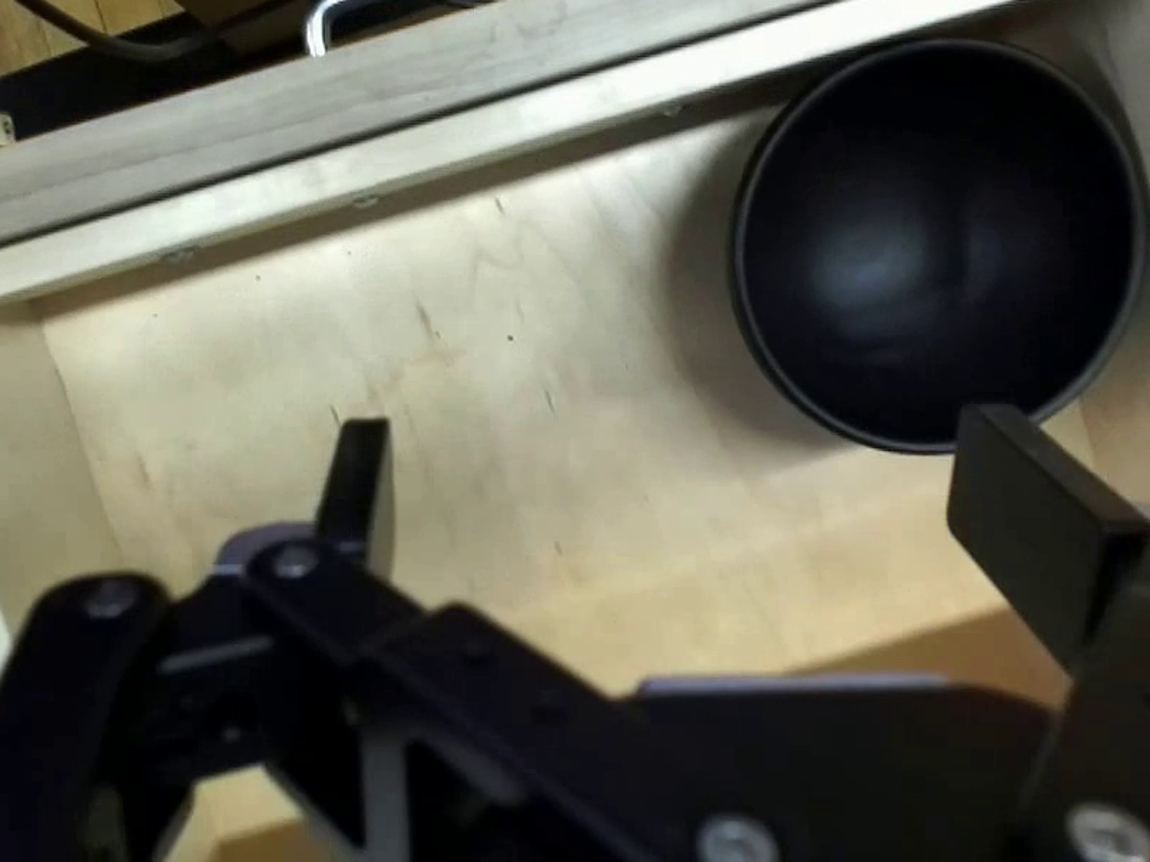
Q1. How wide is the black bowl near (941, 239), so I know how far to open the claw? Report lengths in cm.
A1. ~11.9 centimeters

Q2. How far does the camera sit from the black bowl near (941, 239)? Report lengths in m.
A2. ~0.346 meters

